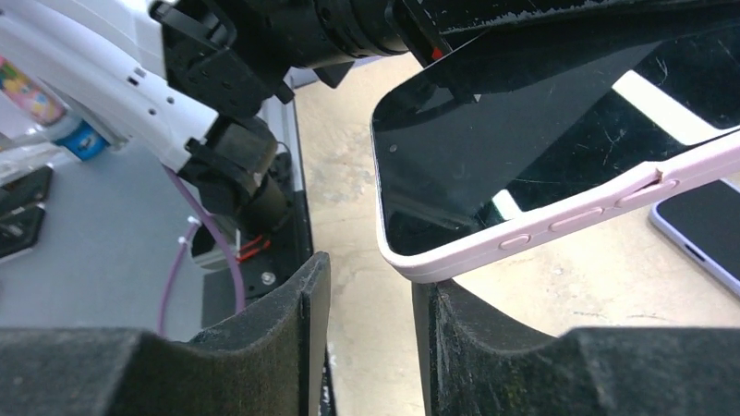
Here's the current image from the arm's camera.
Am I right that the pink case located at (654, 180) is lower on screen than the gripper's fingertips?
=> no
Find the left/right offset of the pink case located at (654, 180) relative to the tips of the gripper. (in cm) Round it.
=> 6 centimetres to the right
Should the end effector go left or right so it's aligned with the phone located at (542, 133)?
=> right
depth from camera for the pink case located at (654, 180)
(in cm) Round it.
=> 8 centimetres
